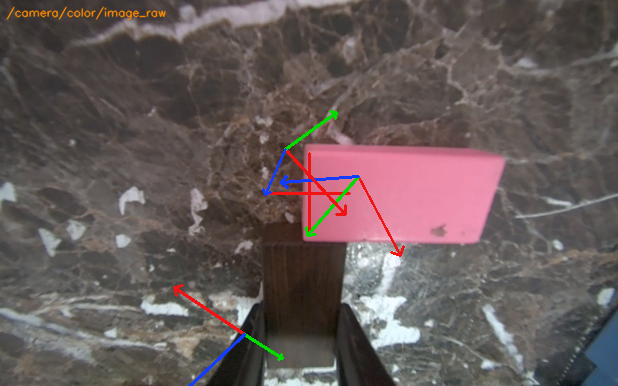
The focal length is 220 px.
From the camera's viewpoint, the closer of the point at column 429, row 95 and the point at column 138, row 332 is the point at column 429, row 95.
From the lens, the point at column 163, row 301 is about 9cm away.
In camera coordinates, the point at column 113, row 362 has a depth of 10cm.
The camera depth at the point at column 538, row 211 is 7cm.
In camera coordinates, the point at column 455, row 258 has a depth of 8cm.
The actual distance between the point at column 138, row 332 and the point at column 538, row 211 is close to 16cm.
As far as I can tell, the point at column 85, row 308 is 9cm from the camera.
